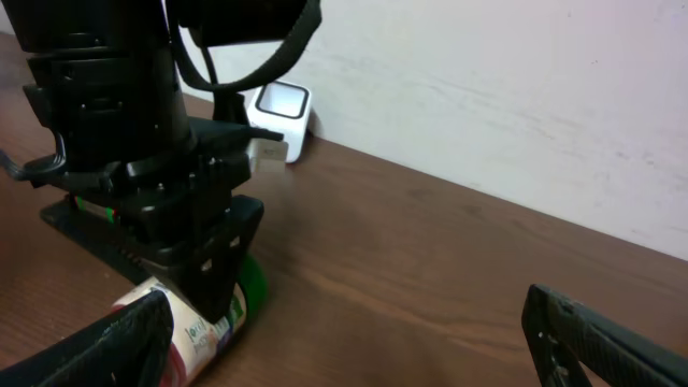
* **camera-to-spot at (400, 54) distance:** 531 millimeters
* **camera-to-spot at (80, 214) distance:** 170 millimeters
* **camera-to-spot at (455, 204) distance:** 532 millimeters
* **camera-to-spot at (23, 200) distance:** 332 millimeters
* **camera-to-spot at (448, 305) distance:** 347 millimeters
* **camera-to-spot at (628, 206) distance:** 547 millimeters
* **the spot at (452, 180) depth from viewpoint:** 599 millimeters
* **Euclidean the spot at (448, 305)–the spot at (23, 200):** 427 millimeters
